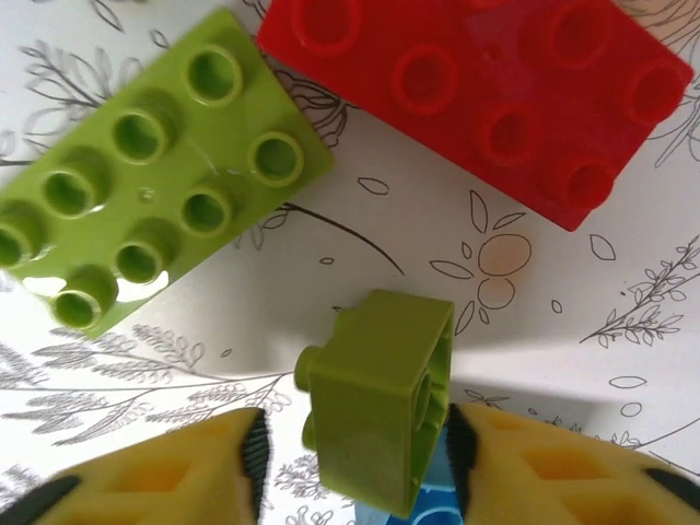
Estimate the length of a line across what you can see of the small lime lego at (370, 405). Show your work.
Real span ≈ 4.3 cm
Endpoints: (340, 492), (410, 294)
Apparent span = √((410 − 340)² + (492 − 294)²) = 210 px
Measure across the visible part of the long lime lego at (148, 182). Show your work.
Real span ≈ 3.1 cm
Endpoints: (95, 111), (205, 258)
Apparent span = √((205 − 95)² + (258 − 111)²) = 184 px
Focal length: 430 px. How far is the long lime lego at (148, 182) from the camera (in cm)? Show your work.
Depth = focal length × real span ÷ apparent span = 430 × 3.1 ÷ 184 = 7.2 cm
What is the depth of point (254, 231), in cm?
9.2
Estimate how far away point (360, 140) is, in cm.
8.6
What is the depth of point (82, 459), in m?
0.11
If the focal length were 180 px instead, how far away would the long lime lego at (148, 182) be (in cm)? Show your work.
Depth = focal length × real span ÷ apparent span = 180 × 3.1 ÷ 184 = 3.0 cm
